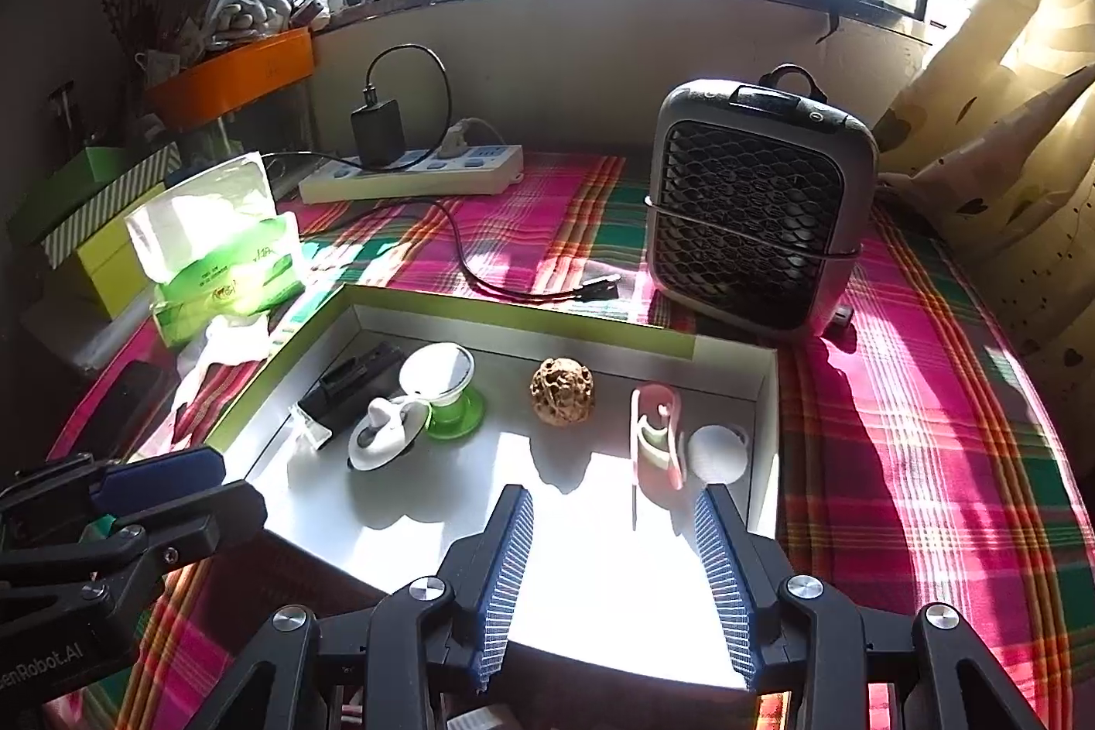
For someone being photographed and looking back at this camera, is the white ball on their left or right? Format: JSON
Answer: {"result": "left"}
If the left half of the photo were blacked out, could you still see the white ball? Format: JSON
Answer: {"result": "yes"}
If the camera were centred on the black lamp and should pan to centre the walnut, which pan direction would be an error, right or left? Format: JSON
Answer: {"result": "left"}
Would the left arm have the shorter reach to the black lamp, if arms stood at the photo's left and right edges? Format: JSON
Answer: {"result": "yes"}
